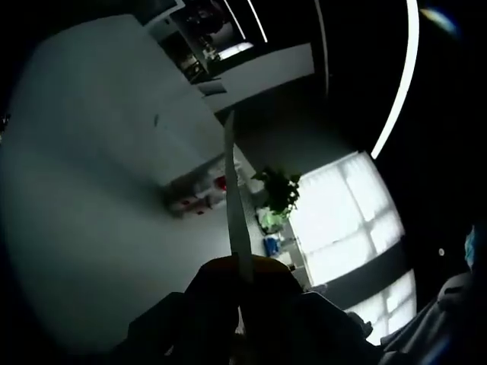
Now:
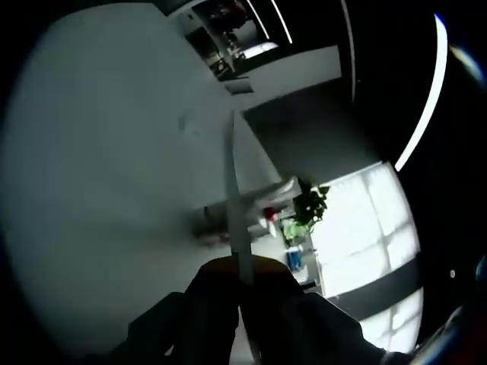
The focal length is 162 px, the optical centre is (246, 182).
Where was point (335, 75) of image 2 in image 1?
[308, 71]
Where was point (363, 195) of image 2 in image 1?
[340, 184]
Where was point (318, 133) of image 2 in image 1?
[292, 128]
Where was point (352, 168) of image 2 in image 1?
[328, 159]
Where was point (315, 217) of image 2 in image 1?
[289, 206]
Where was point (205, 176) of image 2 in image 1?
[176, 162]
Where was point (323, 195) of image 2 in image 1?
[295, 184]
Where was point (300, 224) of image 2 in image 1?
[276, 213]
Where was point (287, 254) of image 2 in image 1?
[263, 240]
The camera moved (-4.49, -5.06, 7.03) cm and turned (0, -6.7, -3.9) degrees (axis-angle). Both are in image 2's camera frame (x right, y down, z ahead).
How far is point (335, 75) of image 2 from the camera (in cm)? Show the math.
Same point in image 1: (308, 71)
Lens distortion: too large to triangulate
Depth ~ 213.7 cm
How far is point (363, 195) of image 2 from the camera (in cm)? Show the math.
Same point in image 1: (340, 184)
Lens distortion: too large to triangulate
Depth ~ 205.7 cm
